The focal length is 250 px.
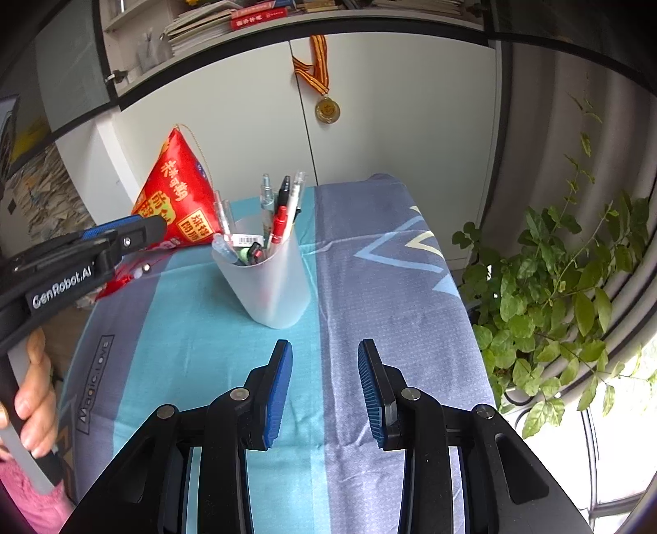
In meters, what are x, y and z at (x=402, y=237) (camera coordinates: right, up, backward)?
(0.100, 0.057, -0.318)

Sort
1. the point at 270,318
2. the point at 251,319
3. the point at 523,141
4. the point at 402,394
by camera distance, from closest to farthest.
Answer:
1. the point at 402,394
2. the point at 270,318
3. the point at 251,319
4. the point at 523,141

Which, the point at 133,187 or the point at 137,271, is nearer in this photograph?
the point at 137,271

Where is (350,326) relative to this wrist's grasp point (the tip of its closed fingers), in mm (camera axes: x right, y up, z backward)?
(23, -9, -118)

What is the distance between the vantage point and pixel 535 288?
1.127 ft

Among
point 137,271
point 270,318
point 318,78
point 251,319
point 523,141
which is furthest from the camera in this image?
point 523,141

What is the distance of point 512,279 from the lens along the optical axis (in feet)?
1.184

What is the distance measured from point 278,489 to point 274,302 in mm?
166

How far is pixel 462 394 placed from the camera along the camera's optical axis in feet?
0.592

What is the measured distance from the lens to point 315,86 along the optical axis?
437mm

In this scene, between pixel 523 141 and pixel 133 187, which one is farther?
pixel 133 187

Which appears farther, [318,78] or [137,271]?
[318,78]

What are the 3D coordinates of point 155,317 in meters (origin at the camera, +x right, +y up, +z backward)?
(-0.237, -0.051, -0.291)

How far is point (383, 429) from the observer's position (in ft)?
0.223

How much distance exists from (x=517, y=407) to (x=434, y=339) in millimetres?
456

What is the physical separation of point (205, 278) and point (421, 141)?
1.964 feet

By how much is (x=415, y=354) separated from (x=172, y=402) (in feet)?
0.826

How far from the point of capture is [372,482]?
5.74 inches

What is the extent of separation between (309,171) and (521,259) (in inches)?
21.29

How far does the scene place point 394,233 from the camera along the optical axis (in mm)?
325

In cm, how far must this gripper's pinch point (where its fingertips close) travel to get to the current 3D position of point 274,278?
9.6

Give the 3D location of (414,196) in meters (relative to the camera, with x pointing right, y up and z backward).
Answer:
(0.262, 0.249, -0.686)

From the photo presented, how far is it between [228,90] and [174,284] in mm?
470

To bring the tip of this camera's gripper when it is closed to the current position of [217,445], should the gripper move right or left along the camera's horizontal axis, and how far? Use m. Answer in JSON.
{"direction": "left", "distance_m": 0.030}

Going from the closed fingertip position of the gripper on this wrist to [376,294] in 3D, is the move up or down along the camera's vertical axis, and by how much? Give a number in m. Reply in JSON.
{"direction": "up", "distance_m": 0.021}

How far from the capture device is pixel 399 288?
0.268 m

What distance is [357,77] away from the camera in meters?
0.438
